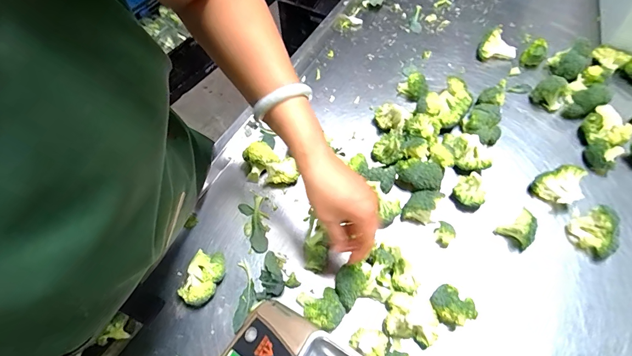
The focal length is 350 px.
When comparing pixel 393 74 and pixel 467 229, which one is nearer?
pixel 467 229

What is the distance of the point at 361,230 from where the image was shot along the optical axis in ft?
1.277

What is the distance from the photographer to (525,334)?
45.9cm

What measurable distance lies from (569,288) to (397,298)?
24.7 cm

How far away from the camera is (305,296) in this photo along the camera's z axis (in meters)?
0.491

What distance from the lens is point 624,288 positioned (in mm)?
484

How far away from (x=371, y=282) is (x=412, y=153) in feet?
0.698

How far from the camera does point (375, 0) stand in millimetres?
772

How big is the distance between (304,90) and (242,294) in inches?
12.04

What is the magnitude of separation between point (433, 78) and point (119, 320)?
65.4 cm

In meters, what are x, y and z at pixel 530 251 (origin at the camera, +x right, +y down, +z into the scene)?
(0.321, 0.110, 0.518)

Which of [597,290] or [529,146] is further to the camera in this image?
[529,146]

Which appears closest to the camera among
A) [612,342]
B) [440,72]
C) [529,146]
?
[612,342]

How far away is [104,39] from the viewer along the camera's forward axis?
0.173 meters

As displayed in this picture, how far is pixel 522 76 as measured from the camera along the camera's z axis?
0.666 metres

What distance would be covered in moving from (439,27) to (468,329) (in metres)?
0.586

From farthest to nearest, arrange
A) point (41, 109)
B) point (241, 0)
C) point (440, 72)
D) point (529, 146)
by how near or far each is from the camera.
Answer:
point (440, 72) → point (529, 146) → point (241, 0) → point (41, 109)

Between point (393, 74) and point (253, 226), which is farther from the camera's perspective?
point (393, 74)

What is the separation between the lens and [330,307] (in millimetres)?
448

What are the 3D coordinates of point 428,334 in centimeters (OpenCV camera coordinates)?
(14.4, 20.0, 44.3)

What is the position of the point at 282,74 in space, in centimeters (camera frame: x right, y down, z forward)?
(-3.6, -11.1, 36.9)

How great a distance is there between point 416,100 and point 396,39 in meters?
0.171

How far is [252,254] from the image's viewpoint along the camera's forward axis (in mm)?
522
